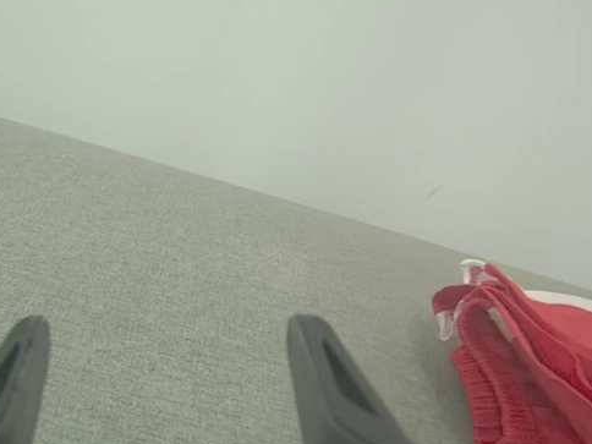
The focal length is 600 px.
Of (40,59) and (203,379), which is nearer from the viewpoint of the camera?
(203,379)

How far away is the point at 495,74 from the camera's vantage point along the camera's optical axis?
0.68 metres

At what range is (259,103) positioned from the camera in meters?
0.67

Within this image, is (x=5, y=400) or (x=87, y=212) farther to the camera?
(x=87, y=212)

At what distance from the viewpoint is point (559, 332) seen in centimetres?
30.7

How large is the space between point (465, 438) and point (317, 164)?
1.462ft

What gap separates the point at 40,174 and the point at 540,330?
0.31m

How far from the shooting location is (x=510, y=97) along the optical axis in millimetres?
693

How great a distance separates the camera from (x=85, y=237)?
0.32 m

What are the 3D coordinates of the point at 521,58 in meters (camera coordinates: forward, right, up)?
(0.680, 0.220, 0.160)

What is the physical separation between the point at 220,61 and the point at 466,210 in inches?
12.81

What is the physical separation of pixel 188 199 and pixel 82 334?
185mm

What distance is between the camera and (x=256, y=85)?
65.8 cm

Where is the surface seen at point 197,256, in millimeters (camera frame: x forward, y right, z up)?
(348, -57, -19)

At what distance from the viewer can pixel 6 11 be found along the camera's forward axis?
23.56 inches

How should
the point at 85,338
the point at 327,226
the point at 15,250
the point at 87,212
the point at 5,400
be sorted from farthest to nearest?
the point at 327,226
the point at 87,212
the point at 15,250
the point at 85,338
the point at 5,400

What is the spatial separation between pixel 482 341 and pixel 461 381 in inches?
1.44

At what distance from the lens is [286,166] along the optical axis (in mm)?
695

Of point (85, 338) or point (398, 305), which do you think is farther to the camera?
point (398, 305)

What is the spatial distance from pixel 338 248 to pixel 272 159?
27.7cm

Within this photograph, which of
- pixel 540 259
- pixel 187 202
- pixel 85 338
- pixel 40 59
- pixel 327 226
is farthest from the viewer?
pixel 540 259

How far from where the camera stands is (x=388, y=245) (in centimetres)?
48.0

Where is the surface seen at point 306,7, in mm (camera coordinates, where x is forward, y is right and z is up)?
(638, 6, 210)
